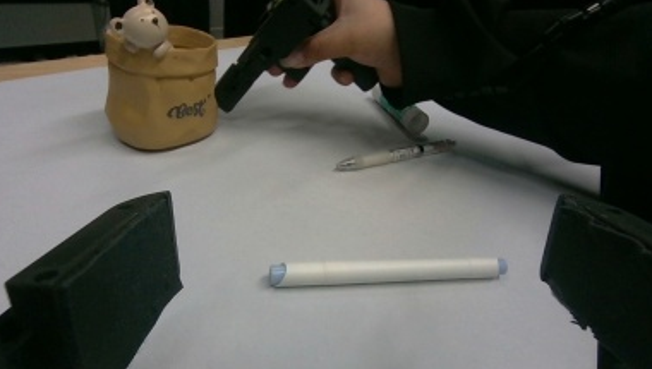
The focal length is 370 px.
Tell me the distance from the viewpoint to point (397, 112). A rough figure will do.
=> 411 millimeters
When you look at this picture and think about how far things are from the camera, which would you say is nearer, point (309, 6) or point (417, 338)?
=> point (417, 338)
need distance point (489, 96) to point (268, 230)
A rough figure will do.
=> 214 millimeters
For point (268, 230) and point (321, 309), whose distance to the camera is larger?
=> point (268, 230)
